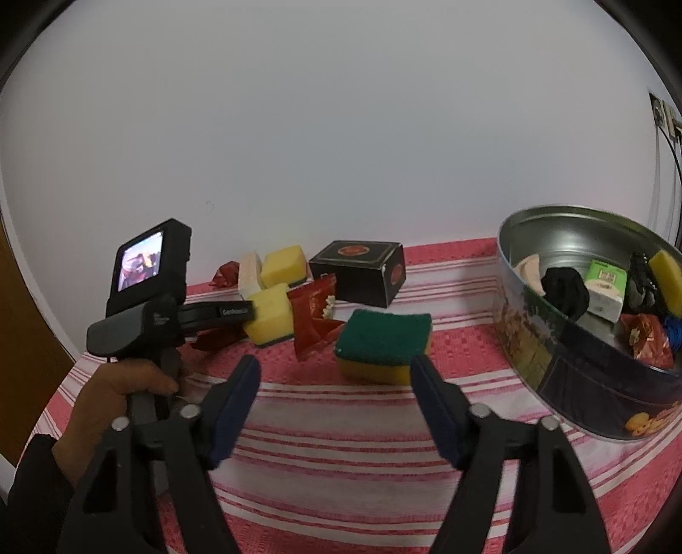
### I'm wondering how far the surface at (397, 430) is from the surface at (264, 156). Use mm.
They're about 328 millimetres apart.

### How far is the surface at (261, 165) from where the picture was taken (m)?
Looks like 0.302 metres.

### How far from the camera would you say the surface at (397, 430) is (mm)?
Estimated at 150 millimetres.

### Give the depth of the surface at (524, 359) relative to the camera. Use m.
About 0.142 metres.

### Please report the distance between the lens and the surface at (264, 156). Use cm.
Maybe 29.4 centimetres.

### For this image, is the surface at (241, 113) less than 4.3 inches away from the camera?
No

